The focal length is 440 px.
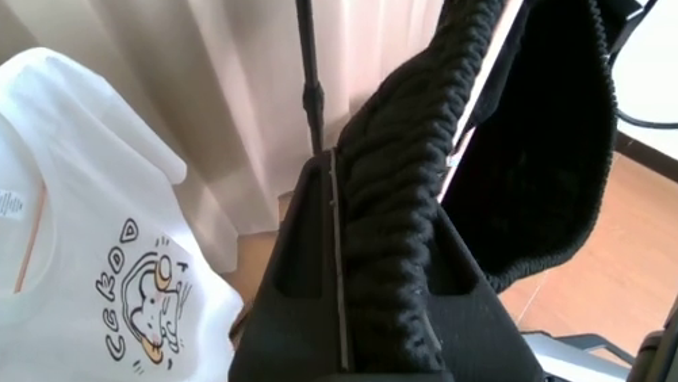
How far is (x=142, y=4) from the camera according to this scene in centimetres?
64.7

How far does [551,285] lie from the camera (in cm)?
138.8

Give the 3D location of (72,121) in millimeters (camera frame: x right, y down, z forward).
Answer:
(-292, -77, 476)

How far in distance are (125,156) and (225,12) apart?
336mm

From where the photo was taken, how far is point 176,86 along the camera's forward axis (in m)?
0.799

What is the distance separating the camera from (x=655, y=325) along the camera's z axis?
4.323 feet

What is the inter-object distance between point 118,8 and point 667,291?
1.609m

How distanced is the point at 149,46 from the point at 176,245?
326mm

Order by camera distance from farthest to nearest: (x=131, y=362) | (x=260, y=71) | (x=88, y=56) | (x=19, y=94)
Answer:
(x=260, y=71), (x=88, y=56), (x=131, y=362), (x=19, y=94)

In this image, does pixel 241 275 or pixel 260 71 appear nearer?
pixel 260 71

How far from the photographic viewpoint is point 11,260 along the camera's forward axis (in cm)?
36.2

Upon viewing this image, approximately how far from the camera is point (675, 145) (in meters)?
1.482

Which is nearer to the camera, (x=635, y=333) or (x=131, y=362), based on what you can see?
(x=131, y=362)

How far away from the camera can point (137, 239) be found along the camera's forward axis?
0.582 meters

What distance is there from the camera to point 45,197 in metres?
0.413

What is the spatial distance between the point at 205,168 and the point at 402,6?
75.9 cm

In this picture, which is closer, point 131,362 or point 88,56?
point 131,362

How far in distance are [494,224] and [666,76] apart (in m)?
1.483

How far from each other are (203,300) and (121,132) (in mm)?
378

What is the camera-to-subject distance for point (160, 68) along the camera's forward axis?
2.477 ft

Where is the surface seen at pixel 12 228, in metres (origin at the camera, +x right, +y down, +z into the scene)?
(-0.276, 0.032, 0.366)

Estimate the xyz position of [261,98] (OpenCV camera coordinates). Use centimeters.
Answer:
(-18.0, -21.7, 103.1)

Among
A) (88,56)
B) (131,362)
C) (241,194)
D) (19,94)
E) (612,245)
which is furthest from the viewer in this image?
(612,245)
